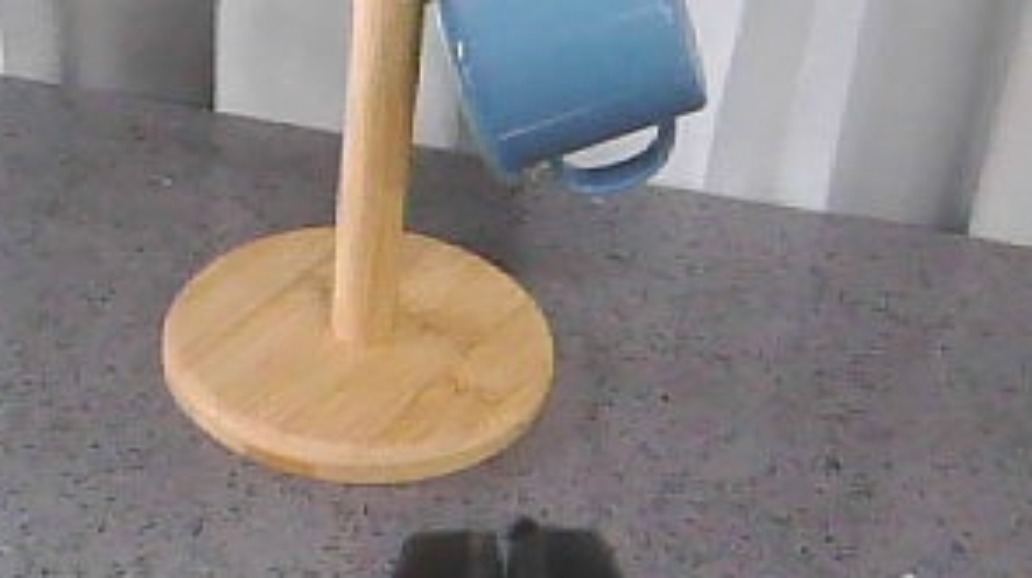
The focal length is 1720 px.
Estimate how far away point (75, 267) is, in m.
0.615
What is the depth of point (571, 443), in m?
0.565
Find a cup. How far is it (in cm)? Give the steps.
Pixel: (564, 26)
Endpoints: (464, 90), (690, 29)
Span in pixels = √((690 - 464)² + (90 - 29)²) = 234 px
True span ≈ 6.7 cm
Distance = focal length × true span / span in pixels = 1720 × 6.7 / 234 = 49.2 cm
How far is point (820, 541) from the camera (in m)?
0.536
